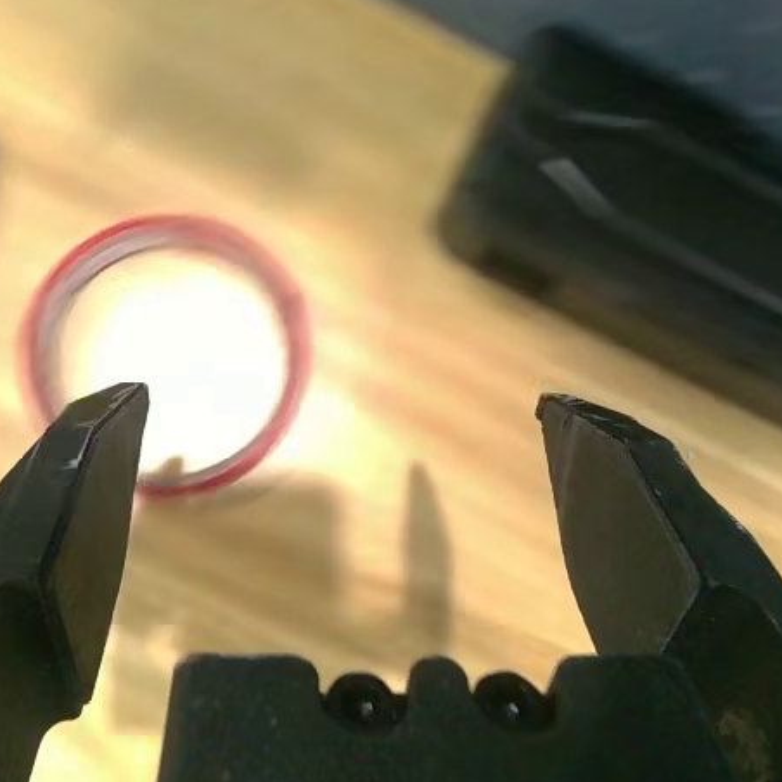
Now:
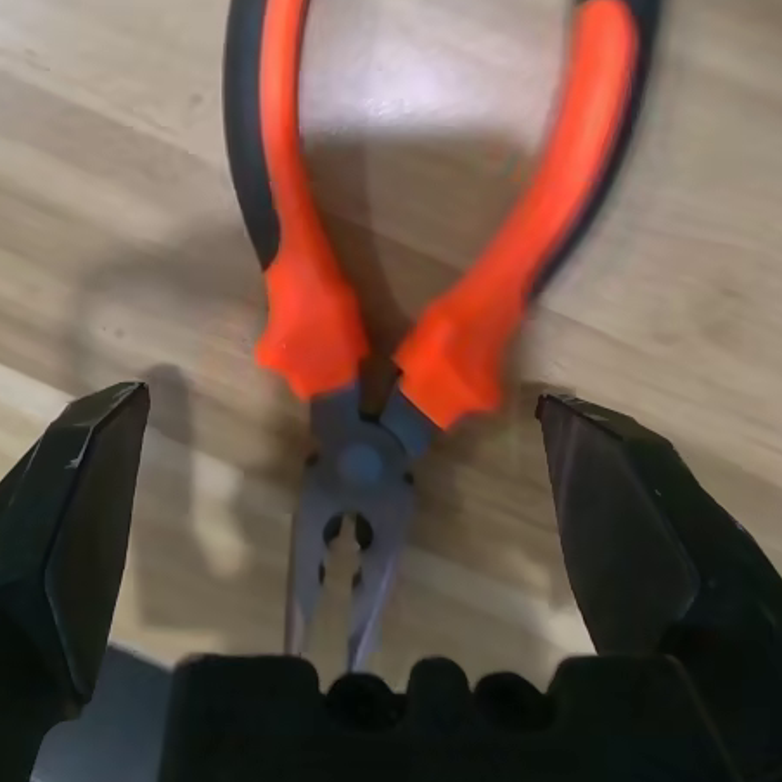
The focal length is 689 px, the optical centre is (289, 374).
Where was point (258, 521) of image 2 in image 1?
out of view
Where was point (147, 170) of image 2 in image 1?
out of view
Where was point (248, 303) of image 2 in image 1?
out of view
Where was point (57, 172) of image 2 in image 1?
out of view
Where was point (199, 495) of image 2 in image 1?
out of view
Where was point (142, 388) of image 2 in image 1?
on the gripper
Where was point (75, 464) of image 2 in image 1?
on the gripper
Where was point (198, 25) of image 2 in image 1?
out of view
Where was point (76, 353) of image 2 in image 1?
out of view
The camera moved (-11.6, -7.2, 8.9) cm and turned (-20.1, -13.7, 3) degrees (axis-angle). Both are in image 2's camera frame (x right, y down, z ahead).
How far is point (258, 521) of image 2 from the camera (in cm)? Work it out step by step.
Same point in image 1: out of view, so can't triangulate
Estimated depth ~ 15.4 cm
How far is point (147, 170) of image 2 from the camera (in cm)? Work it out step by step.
Same point in image 1: out of view, so can't triangulate
Estimated depth ~ 14.4 cm
